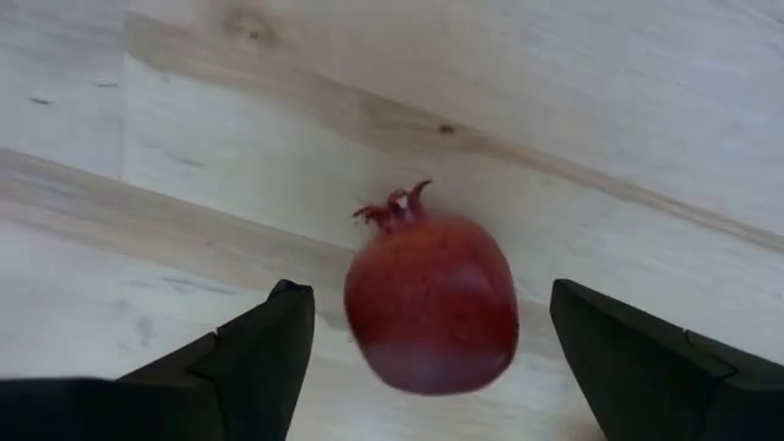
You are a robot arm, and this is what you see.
How much space is there between your fingertips and the dark red pomegranate (centimeters)? Tell me briefly. -> 1.5 centimeters.
